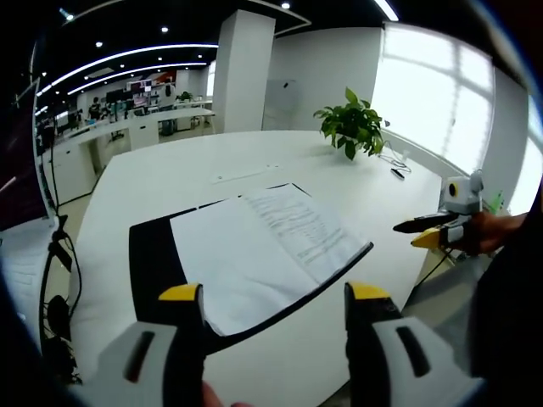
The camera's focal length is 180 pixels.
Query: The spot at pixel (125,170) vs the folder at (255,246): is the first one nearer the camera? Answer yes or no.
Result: no
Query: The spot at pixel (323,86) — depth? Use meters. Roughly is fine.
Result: 2.38 m
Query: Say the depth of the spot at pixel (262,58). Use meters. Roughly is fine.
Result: 2.23 m
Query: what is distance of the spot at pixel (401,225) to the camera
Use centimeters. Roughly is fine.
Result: 27 cm
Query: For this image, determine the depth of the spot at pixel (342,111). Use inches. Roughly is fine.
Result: 31 in
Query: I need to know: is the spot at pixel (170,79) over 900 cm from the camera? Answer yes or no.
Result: no
